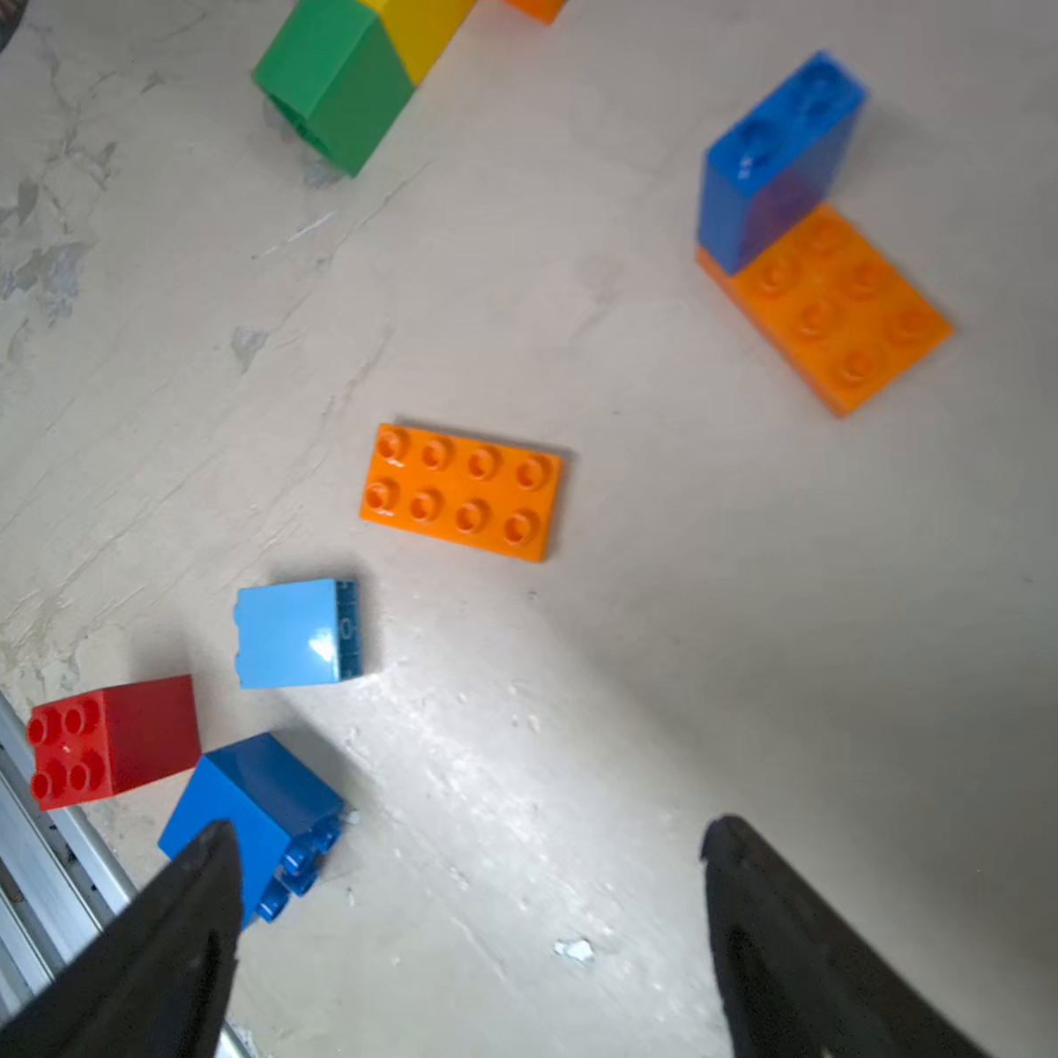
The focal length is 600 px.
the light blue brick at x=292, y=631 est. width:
41 millimetres
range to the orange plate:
166 millimetres
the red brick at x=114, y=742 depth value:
190 millimetres
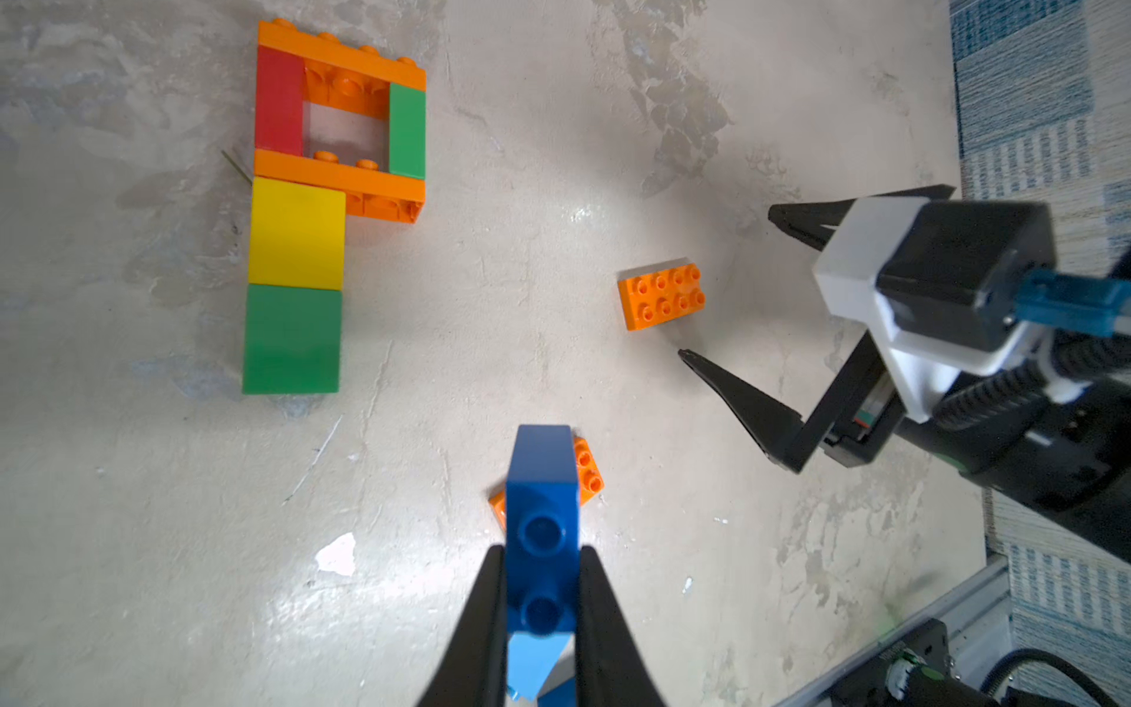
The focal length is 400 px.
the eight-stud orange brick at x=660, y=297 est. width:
31 millimetres
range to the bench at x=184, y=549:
157 millimetres
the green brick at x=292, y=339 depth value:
151 millimetres
